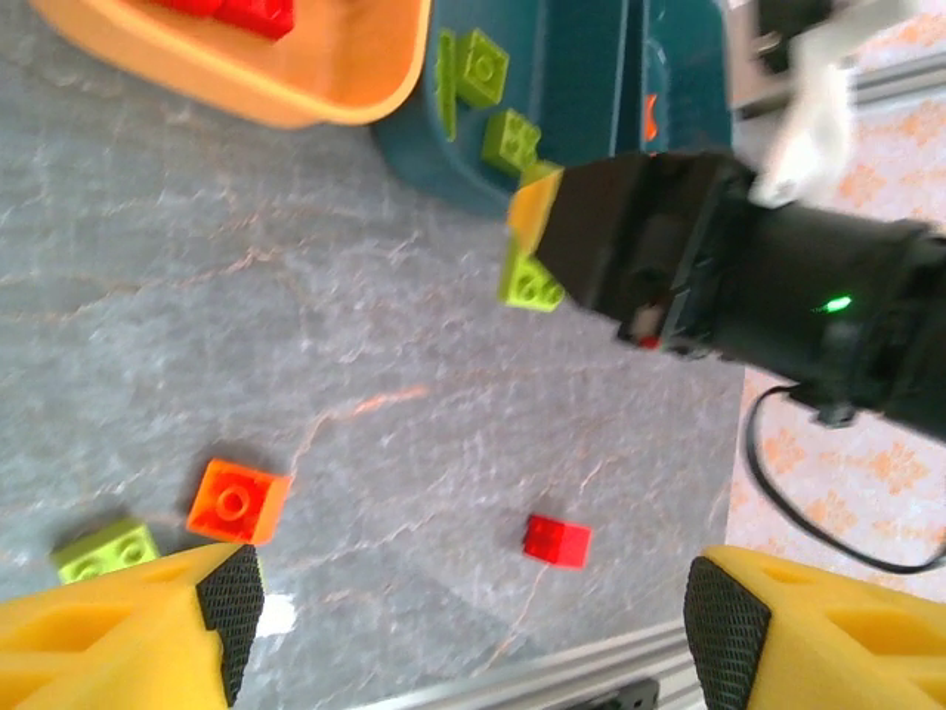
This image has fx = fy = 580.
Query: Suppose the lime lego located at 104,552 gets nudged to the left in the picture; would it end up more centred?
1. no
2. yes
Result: 1. no
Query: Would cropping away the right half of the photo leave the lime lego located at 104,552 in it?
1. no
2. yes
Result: 2. yes
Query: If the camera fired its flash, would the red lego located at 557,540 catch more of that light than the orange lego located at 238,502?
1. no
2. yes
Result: 1. no
